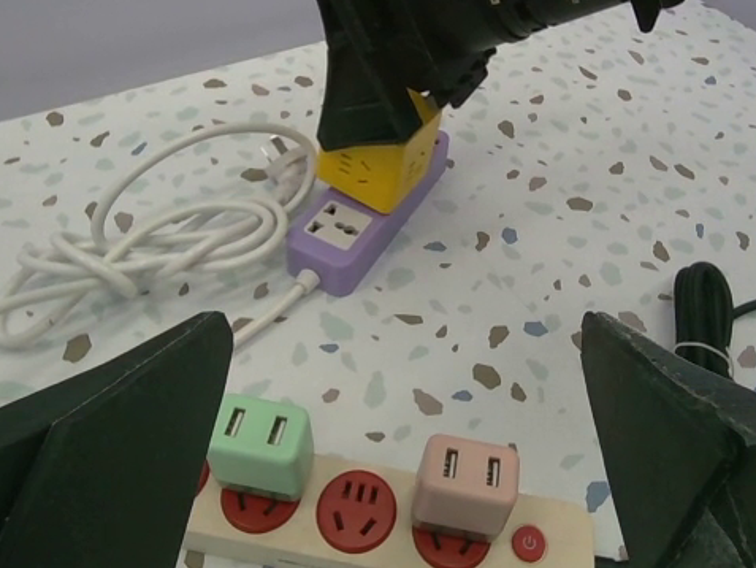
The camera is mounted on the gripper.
[INFO] the free red socket near <355, 511> width estimate: 0.04 m
[INFO] the purple power strip near <341, 270> distance from the free red socket near <355, 511>: 0.15 m
[INFO] distance camera to the free red socket near <355, 511>: 0.28 m
